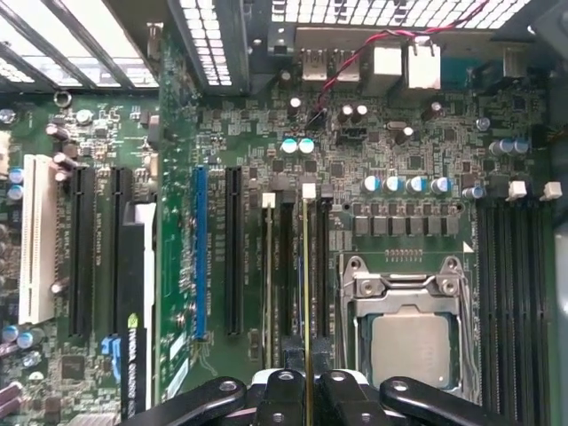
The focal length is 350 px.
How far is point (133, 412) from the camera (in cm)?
12.1
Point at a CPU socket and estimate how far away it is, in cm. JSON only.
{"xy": [408, 341], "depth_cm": 19.0}
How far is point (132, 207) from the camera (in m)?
0.130
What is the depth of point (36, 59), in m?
0.163
